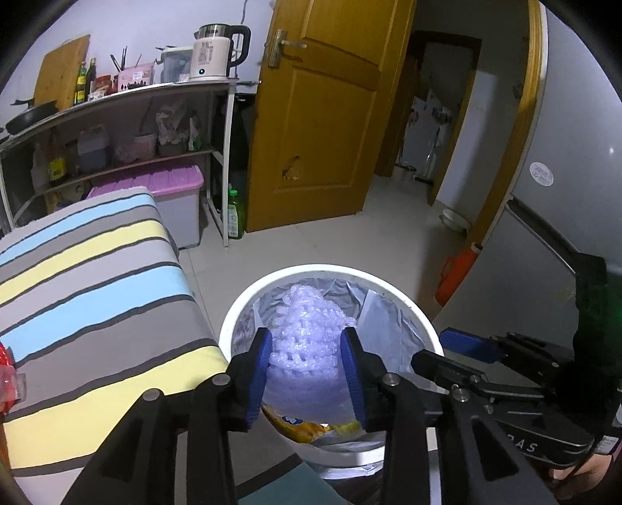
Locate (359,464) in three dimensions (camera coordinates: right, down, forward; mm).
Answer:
(40, 151, 137)

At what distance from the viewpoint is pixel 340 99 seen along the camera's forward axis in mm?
935

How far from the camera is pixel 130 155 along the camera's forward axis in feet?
2.46

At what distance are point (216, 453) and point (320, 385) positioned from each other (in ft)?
0.22

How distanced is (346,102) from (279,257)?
84.6 centimetres

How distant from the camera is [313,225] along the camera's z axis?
1347mm

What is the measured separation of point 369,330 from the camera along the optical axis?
32.7 cm

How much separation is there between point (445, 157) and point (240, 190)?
201.1cm

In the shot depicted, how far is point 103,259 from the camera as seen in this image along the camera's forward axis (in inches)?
7.47

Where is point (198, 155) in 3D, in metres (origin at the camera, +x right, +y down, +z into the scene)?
(-0.554, -0.577, 1.007)

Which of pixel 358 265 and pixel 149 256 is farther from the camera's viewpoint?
pixel 358 265

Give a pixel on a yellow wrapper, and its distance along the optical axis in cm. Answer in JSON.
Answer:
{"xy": [299, 425], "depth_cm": 27.9}

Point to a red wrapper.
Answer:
(7,373)

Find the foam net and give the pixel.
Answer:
(307, 342)

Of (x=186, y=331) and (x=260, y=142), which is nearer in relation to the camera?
(x=186, y=331)

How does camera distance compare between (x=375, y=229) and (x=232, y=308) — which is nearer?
(x=232, y=308)

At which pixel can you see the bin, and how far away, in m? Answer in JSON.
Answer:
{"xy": [249, 307], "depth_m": 0.258}

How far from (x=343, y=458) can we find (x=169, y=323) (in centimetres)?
17.3

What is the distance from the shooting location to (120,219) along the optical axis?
24.9cm

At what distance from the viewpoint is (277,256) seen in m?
1.08

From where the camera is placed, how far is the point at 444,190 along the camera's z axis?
2050 mm
